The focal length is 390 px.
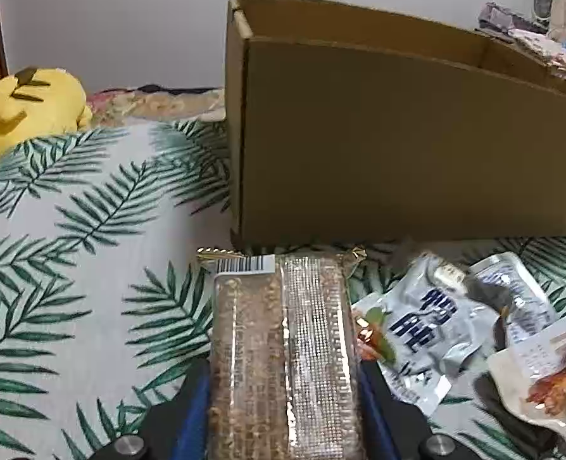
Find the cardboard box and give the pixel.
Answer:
(416, 146)

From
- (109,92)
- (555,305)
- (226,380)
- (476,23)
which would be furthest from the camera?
(476,23)

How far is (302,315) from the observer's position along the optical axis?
4.53 inches

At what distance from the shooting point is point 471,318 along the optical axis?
0.178m

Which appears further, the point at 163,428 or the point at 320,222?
the point at 320,222

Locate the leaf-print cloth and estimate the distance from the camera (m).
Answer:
[36,329], 0.170 m

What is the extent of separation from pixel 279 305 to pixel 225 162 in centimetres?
21.6

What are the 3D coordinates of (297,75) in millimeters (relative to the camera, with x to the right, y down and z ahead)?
(7, -70, 168)

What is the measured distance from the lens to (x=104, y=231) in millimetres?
235

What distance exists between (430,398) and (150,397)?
0.417 feet

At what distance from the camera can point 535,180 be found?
0.759 ft

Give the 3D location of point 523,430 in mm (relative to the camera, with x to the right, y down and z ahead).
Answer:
(120, 96, 146)

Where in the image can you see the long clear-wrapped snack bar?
(283, 374)

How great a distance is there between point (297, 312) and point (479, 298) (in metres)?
0.140

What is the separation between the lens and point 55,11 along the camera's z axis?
4.722ft

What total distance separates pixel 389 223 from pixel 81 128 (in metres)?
0.946

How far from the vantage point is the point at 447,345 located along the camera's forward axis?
0.557ft

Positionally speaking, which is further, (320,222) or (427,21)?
(427,21)

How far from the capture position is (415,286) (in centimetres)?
19.2

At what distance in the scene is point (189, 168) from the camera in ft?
0.993
